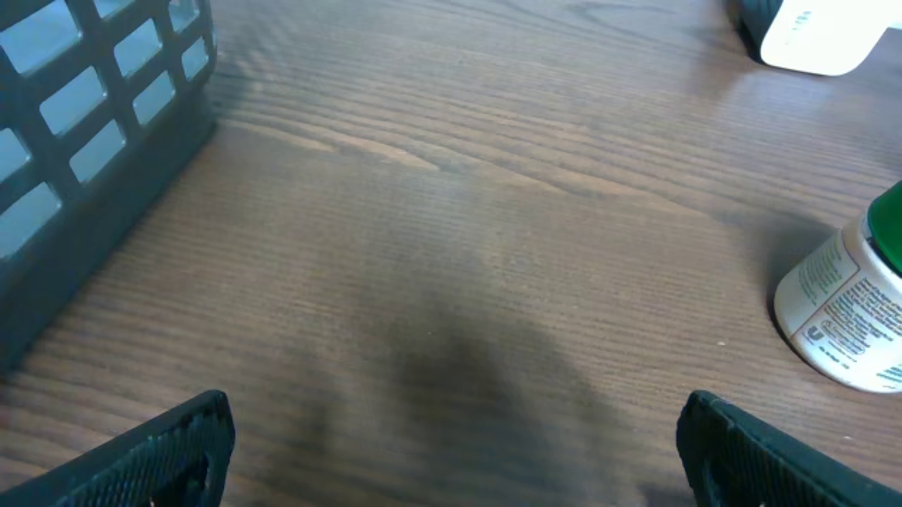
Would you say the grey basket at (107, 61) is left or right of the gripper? Left
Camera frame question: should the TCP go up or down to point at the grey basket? Up
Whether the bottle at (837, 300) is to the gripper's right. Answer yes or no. Yes
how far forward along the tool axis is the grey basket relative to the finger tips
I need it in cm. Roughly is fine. 10 centimetres
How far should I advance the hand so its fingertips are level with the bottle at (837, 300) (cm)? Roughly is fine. 9 centimetres
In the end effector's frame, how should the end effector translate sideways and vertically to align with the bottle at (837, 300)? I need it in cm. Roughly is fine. 16 centimetres right, then 3 centimetres down
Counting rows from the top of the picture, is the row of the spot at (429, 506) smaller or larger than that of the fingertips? Larger
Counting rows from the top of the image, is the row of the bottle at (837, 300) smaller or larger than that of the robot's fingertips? Smaller
